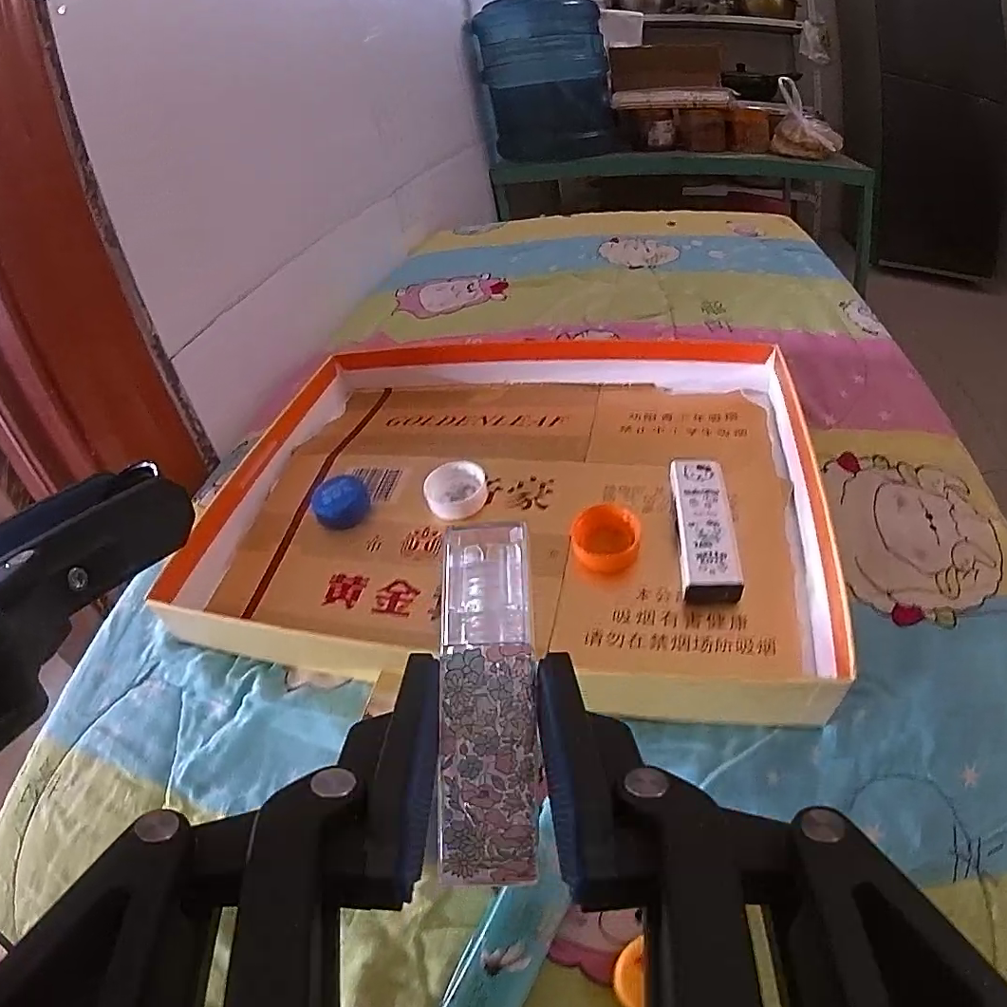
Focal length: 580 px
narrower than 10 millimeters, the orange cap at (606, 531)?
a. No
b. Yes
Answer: a
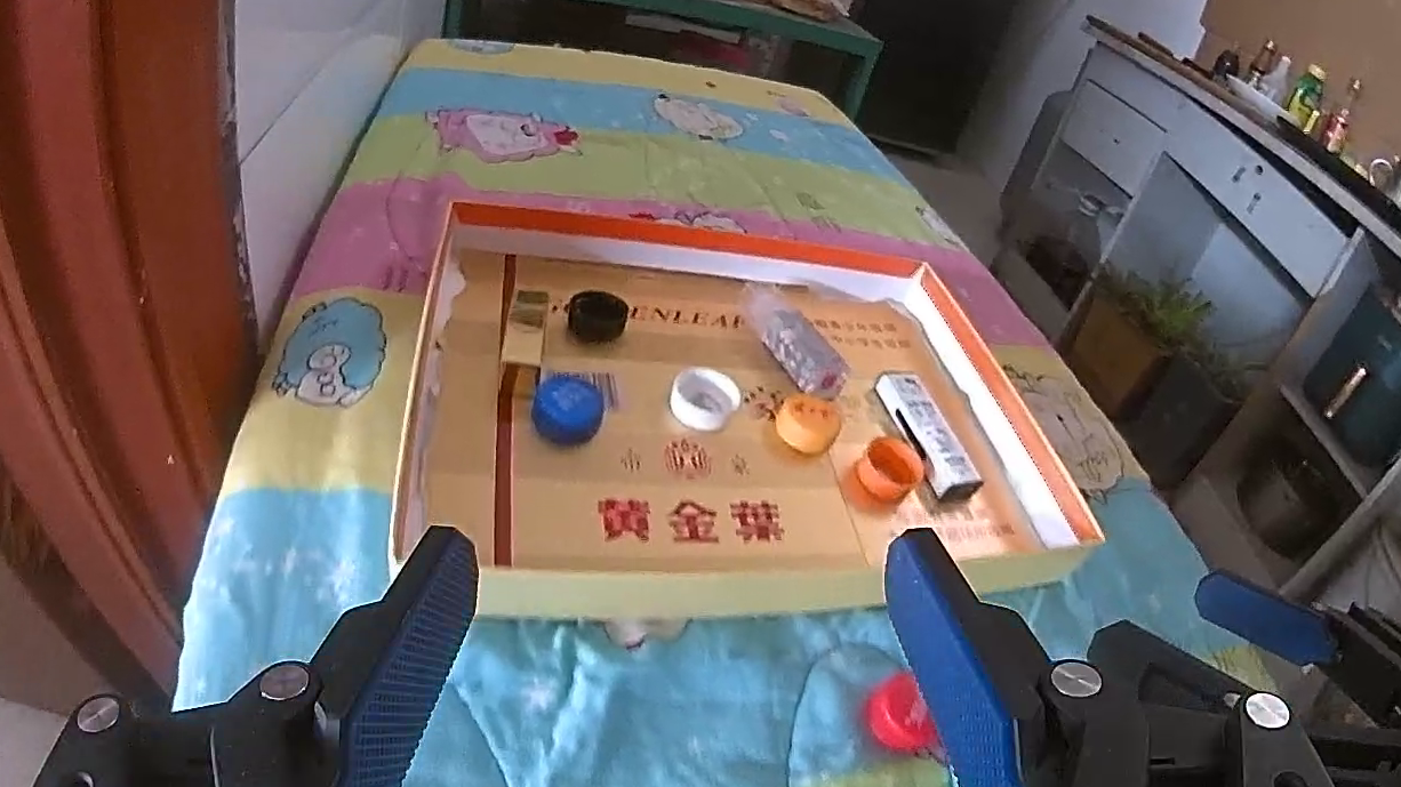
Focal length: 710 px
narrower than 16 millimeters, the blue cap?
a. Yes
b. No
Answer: b
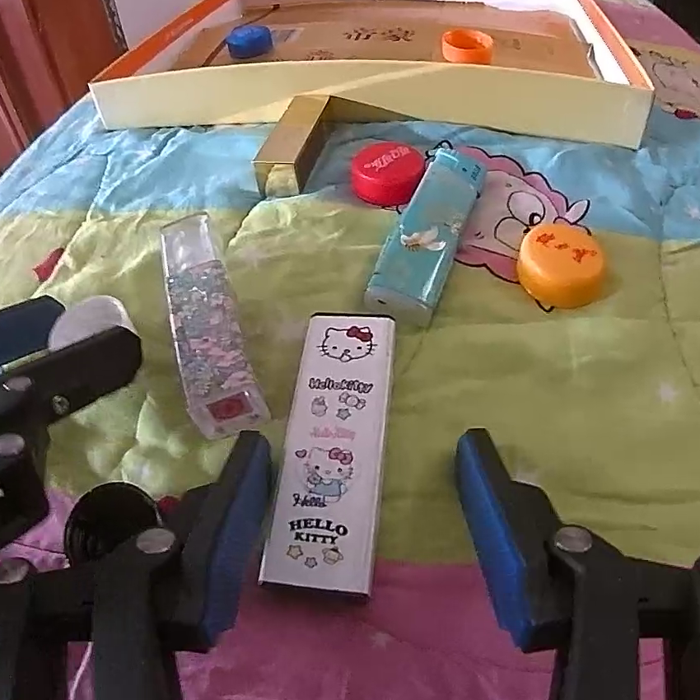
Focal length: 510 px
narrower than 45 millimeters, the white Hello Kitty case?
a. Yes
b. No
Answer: a
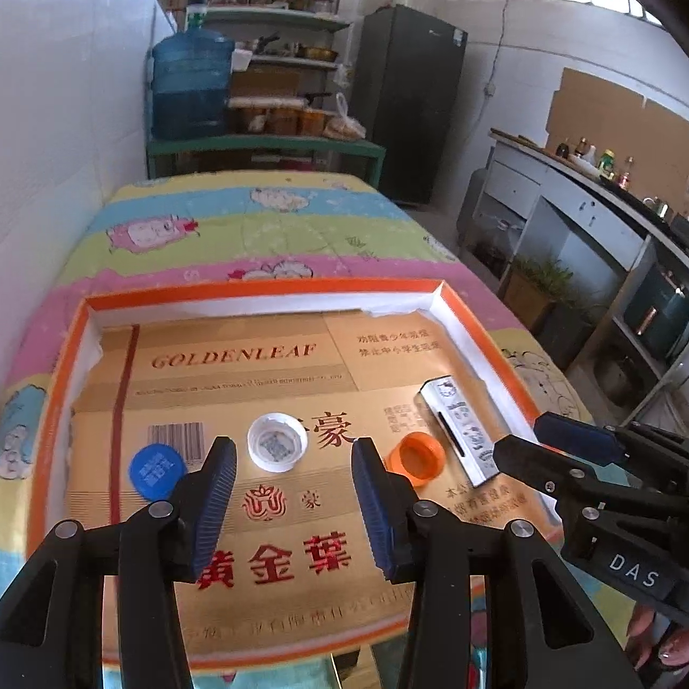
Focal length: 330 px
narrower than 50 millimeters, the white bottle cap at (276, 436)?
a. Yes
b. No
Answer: a
